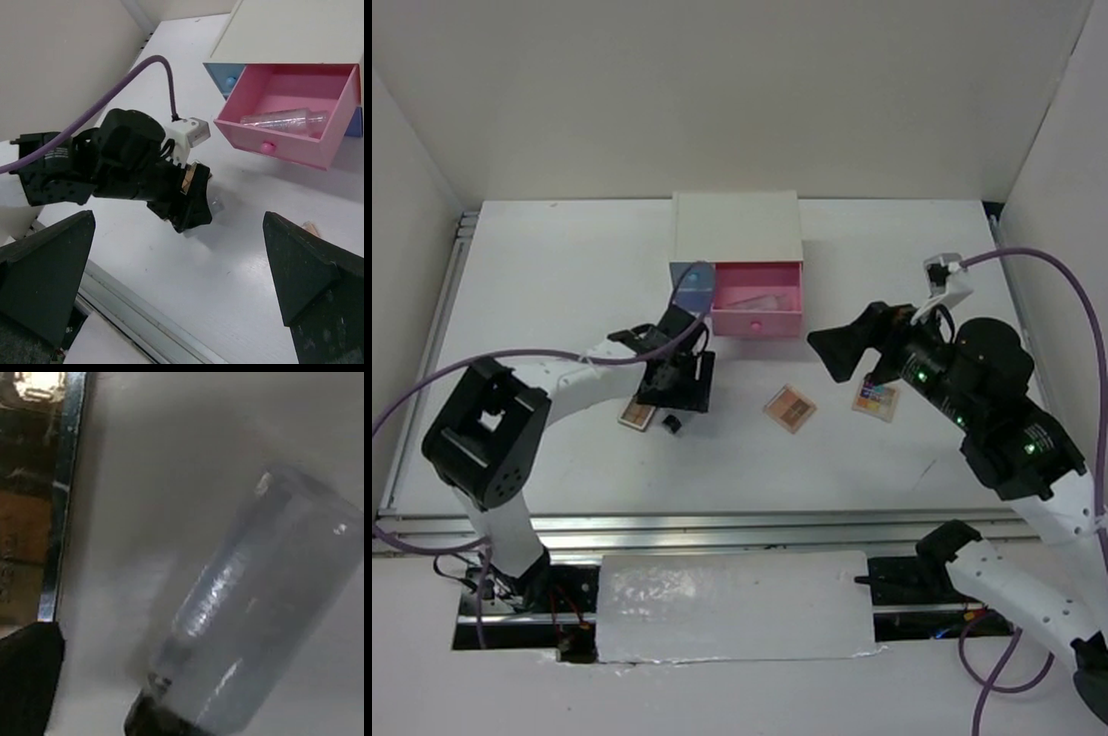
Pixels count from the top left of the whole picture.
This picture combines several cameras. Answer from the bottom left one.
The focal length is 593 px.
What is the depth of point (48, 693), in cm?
14.4
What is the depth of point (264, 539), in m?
0.148
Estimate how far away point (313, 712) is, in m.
0.204
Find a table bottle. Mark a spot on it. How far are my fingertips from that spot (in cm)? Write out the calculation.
Where the fingertips would meet: at (212, 642), depth ≈ 14.9 cm
Table bottle: at (244, 618), depth ≈ 15.2 cm
Ahead = object depth − fingertip depth = 15.2 − 14.9 = 0.3 cm
Right of the fingertips ≈ 0.8 cm
Down from the fingertips ≈ -0.6 cm
Distance = √(ahead² + right² + down²) = √(0.3² + 0.8² + (-0.6)²) = 1.0 cm
